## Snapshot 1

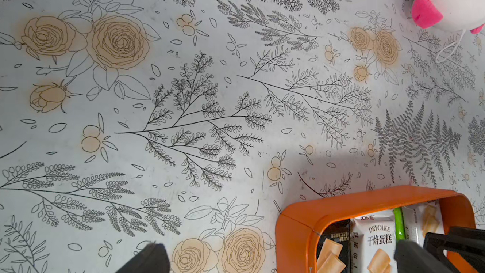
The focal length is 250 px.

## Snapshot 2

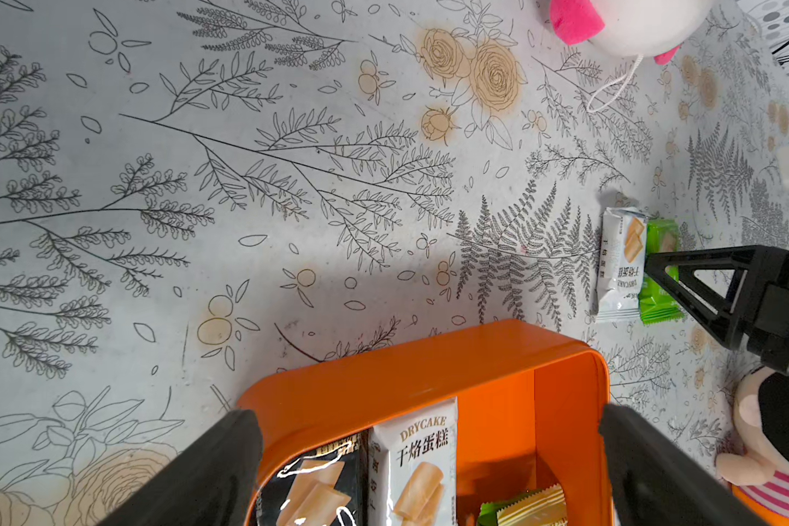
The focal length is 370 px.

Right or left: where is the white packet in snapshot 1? right
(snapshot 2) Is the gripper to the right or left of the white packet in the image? left
